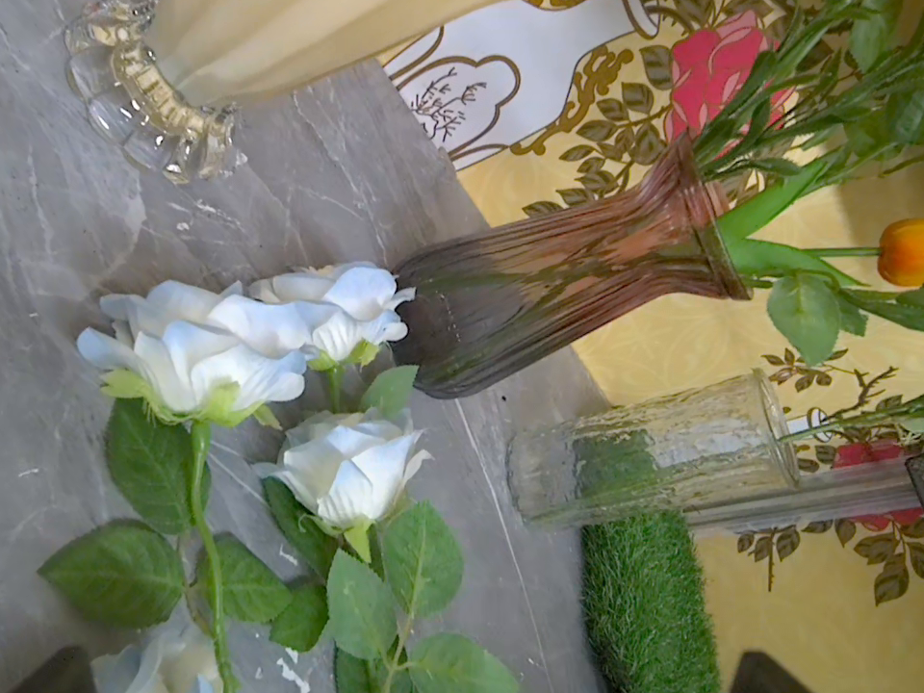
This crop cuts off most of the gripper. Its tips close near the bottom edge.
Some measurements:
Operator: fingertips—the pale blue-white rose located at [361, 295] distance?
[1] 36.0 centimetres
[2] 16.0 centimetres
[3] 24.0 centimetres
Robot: 3
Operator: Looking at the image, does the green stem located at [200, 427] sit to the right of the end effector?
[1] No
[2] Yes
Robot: 1
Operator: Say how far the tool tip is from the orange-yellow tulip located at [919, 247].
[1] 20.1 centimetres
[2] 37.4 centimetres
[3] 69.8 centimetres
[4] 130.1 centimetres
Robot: 2
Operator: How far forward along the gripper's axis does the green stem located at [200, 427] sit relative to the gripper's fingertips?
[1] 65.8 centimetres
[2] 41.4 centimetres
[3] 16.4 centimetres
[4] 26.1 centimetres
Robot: 3
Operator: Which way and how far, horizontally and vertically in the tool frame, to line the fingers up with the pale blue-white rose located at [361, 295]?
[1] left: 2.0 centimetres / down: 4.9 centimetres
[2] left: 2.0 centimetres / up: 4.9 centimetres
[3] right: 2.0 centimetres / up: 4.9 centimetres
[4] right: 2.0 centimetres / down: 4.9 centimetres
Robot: 1
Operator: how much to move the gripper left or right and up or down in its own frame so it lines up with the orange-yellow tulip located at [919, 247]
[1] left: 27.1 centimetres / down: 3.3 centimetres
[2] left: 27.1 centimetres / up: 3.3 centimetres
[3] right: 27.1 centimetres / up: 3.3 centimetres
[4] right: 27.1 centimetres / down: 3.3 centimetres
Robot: 4
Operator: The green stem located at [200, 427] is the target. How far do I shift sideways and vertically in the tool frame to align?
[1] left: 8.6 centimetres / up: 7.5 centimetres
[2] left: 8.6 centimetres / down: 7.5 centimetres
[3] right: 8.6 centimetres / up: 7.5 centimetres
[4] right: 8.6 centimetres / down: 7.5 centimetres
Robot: 2
